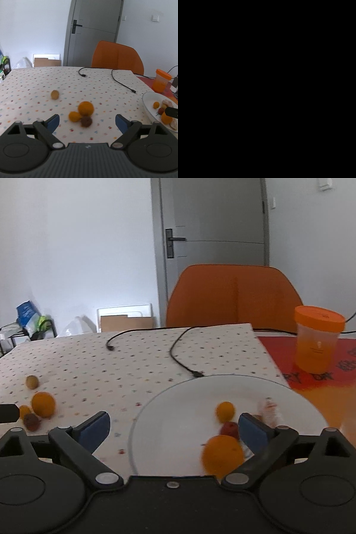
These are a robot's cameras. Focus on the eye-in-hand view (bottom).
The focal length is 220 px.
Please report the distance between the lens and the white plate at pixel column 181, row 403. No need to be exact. 260 millimetres
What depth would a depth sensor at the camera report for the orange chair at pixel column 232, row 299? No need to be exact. 718 millimetres
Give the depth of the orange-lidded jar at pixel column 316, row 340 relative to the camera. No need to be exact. 321 millimetres
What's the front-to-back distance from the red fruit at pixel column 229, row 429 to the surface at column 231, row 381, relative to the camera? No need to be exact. 62 millimetres
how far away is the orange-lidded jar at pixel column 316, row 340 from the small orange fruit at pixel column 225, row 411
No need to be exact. 218 millimetres
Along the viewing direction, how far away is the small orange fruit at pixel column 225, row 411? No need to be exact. 237 millimetres
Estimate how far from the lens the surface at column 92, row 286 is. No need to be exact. 1645 millimetres
